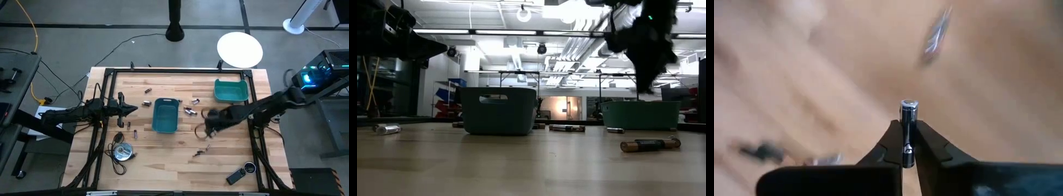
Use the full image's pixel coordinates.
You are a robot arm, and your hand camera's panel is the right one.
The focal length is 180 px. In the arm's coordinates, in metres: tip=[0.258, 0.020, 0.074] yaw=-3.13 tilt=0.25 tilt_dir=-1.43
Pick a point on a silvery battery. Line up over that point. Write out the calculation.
Silvery battery: at (908, 111)
Where the gripper would land: (903, 106)
Offset right in the picture ≈ -0.002 m
Offset up in the picture ≈ 0.014 m (as if seen from straight overhead; perspective puts the point's pixel below the landing spot)
Picture right, in the arm's axes = (cos(yaw), sin(yaw)) = (cos(-3.13), sin(-3.13)) = (-1.000, -0.012)
Picture up, in the arm's axes = (-sin(yaw), cos(yaw)) = (0.012, -1.000)
Move = offset right × picture right + offset up × picture up = -0.002 × (-1.000, -0.012) + 0.014 × (0.012, -1.000) = (0.002, -0.014) m
Goal = tip + move = (0.258, 0.020) + (0.002, -0.014) = (0.260, 0.006) m
Distance to move = √(0.002² + (-0.014)²) = 0.014 m
Lined up before moving (within 0.02 m)? 0.014 < 0.02, so yes
